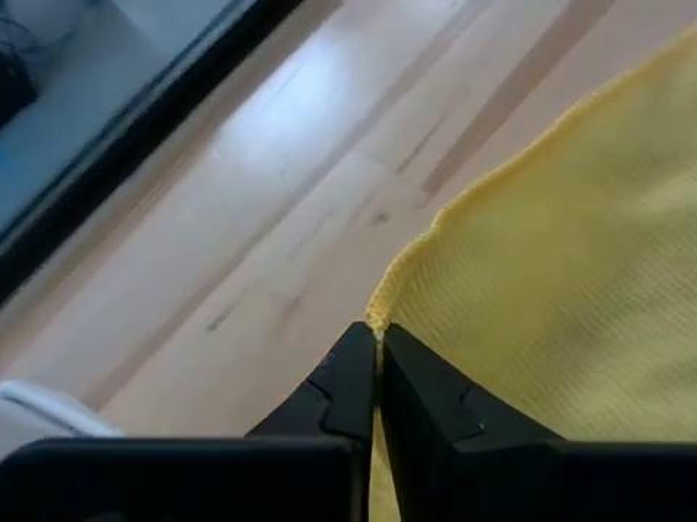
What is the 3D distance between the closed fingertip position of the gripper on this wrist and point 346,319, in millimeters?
53

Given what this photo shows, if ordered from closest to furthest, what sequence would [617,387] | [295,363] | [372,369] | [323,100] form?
[372,369], [617,387], [295,363], [323,100]

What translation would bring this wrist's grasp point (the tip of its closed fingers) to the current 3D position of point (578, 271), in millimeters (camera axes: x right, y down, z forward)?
(59, -17, 28)

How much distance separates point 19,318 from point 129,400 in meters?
0.090

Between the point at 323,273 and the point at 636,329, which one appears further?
the point at 323,273

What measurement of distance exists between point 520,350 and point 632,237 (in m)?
0.047

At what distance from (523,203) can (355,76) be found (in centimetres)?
10.3

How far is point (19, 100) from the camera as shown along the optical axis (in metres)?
2.148

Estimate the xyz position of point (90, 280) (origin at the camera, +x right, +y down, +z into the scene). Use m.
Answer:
(-0.120, 0.009, 0.216)

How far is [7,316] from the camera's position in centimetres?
22.6

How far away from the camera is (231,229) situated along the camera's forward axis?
198 millimetres

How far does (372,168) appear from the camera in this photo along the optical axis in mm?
186

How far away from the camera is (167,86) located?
22.5cm

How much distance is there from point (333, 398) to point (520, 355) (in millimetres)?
80

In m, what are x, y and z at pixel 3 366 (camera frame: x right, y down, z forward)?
(-0.160, 0.049, 0.213)

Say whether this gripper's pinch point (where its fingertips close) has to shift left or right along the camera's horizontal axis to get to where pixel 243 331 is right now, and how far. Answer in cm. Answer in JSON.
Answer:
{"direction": "left", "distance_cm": 4.8}

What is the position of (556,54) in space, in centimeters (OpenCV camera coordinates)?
(7.8, -7.8, 17.7)

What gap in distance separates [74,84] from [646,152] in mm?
2417

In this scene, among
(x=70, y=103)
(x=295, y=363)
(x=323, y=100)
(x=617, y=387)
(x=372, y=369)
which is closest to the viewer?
(x=372, y=369)

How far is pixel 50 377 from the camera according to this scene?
200 mm

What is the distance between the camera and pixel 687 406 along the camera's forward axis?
0.374 feet

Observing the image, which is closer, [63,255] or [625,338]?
[625,338]

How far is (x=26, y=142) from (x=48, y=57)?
1.869 feet

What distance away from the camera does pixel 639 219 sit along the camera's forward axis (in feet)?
0.455

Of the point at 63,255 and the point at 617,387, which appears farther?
the point at 63,255

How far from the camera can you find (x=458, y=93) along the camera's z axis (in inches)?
7.33

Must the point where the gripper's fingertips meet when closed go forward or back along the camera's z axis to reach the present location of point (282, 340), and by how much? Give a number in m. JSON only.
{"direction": "forward", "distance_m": 0.058}
